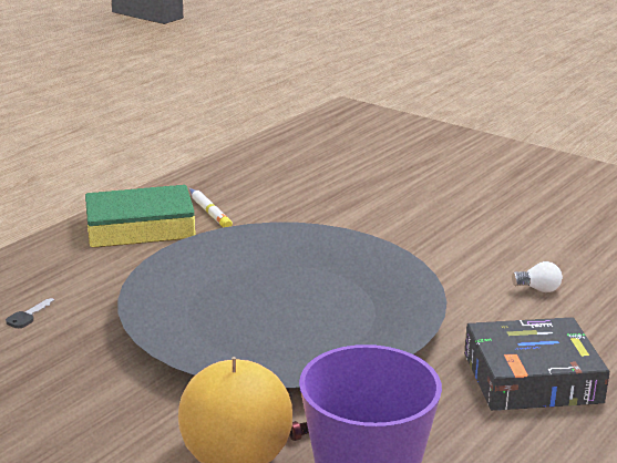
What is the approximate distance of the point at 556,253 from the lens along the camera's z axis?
0.949 metres

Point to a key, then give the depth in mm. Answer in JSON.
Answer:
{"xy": [27, 316], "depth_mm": 839}

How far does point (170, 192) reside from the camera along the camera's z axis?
0.993 m

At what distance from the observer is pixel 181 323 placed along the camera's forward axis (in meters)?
0.824

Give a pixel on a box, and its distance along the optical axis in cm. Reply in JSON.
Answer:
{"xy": [535, 363], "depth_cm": 74.1}

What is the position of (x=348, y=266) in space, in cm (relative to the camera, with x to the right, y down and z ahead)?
(3.4, 3.0, 90.8)

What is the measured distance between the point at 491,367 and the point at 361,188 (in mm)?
367

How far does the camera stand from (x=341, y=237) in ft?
3.075

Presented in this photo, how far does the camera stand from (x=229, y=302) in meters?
0.859

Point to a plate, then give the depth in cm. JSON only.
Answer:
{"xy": [278, 297], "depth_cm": 86.7}

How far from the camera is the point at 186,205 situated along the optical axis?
967mm

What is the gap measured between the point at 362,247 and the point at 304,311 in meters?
0.104

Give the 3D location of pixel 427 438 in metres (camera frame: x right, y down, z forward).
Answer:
(0.070, 0.121, 0.629)

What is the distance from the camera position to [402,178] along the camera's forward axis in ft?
3.586

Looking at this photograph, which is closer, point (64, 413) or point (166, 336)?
point (64, 413)

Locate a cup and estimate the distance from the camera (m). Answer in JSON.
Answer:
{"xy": [371, 398], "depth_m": 0.678}

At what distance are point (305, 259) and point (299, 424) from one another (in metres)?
0.238

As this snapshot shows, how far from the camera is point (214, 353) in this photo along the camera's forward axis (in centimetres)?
78.6

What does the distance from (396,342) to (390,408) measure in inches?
4.69
